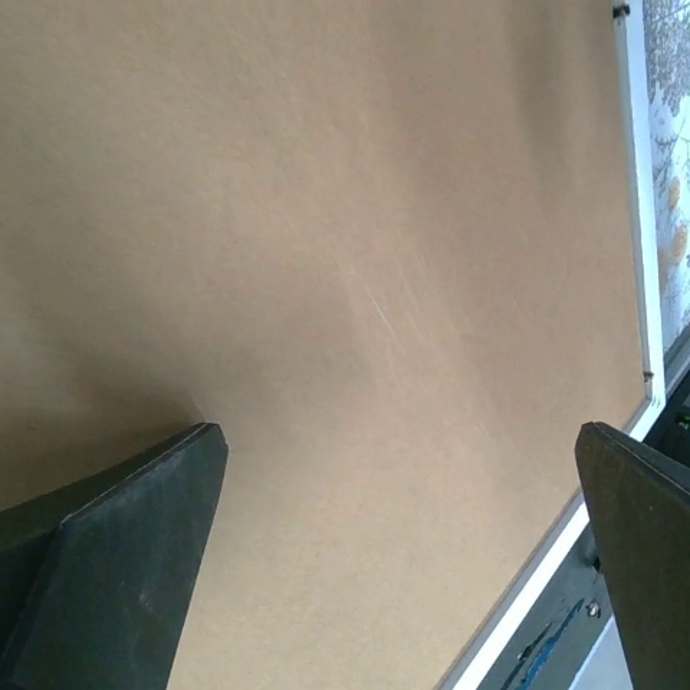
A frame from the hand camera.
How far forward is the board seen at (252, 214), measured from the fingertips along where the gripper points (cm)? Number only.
4.0
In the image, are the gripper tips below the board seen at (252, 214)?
yes
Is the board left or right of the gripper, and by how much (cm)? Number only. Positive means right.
-3.6
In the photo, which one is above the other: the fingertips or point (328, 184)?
point (328, 184)
